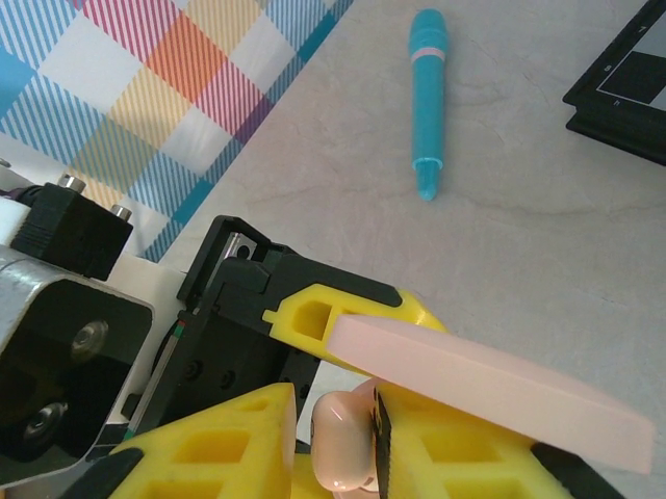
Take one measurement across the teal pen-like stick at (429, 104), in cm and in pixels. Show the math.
Real span ≈ 3.3 cm
Edge pixels: (412, 104), (443, 104)
Apparent span = 443 − 412 = 31 px
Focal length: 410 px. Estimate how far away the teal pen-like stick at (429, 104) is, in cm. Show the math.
Distance = focal length × real span / apparent span = 410 × 3.3 / 31 = 43.6 cm
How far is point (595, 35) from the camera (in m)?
0.40
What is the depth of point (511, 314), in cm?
34.5
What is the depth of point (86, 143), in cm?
55.9
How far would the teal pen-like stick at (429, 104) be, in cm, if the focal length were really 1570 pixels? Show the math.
Distance = focal length × real span / apparent span = 1570 × 3.3 / 31 = 167.1 cm
